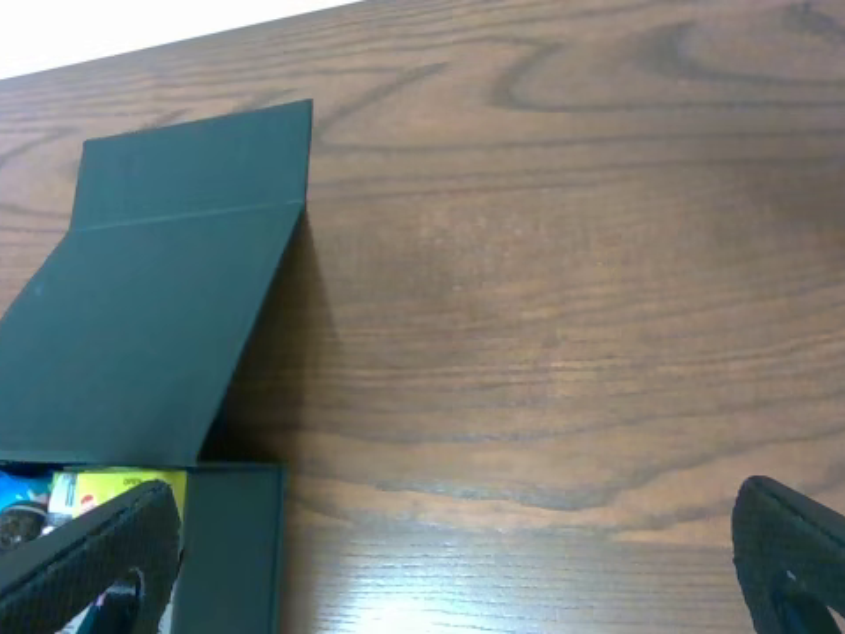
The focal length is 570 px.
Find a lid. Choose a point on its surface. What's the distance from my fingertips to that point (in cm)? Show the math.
Where the fingertips would meet: pixel (446, 524), depth ≈ 9.5 cm
Lid: pixel (90, 384), depth ≈ 31.5 cm
Ahead = object depth - fingertip depth = 31.5 - 9.5 = 22.0 cm
Right of the fingertips ≈ -19.8 cm
Down from the fingertips ≈ 0.4 cm
Total distance = √(ahead² + right² + down²) = √(22.0² + (-19.8)² + 0.4²) = 29.6 cm
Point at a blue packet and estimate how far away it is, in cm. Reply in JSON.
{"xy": [13, 495], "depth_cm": 33.8}
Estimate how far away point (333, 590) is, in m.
0.313
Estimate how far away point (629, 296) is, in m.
0.304
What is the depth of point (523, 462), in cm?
30.0
